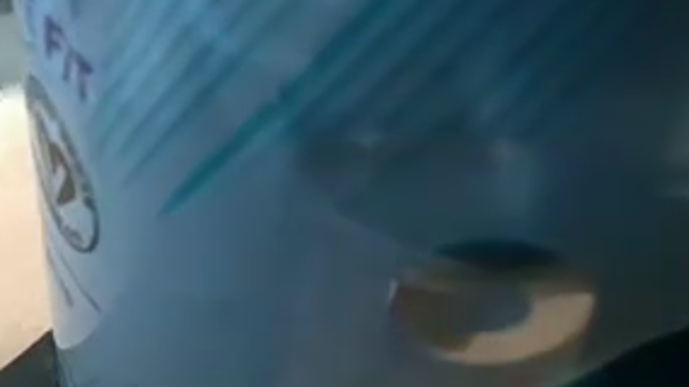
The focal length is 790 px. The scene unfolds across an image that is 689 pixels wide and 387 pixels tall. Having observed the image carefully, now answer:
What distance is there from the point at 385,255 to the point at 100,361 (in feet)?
0.100

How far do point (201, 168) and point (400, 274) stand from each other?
1.5cm

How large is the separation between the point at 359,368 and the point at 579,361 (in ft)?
0.049

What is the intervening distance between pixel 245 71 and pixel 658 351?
0.034 m

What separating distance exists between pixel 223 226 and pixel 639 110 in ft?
0.085

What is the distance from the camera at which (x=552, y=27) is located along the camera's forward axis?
0.045 m

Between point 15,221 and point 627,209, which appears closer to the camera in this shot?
point 627,209

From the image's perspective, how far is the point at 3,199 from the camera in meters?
0.226

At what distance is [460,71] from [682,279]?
2.1 centimetres

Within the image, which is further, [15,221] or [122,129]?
[15,221]

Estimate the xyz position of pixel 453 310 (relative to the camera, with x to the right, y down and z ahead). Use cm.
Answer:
(0.7, 0.8, 5.4)

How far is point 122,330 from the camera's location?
2.47 inches

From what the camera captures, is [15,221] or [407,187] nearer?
[407,187]

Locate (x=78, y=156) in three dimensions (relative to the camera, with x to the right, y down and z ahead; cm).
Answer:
(-2.0, -0.3, 5.7)

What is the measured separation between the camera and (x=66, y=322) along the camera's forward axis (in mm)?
70

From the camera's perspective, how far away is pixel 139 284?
0.059 m

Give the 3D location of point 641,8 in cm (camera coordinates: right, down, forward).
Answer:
(1.5, -1.0, 4.5)

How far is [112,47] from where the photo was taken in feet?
0.167

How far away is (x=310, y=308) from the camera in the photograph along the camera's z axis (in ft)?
0.180

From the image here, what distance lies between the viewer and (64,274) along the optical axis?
0.067 metres

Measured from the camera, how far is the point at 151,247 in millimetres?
57
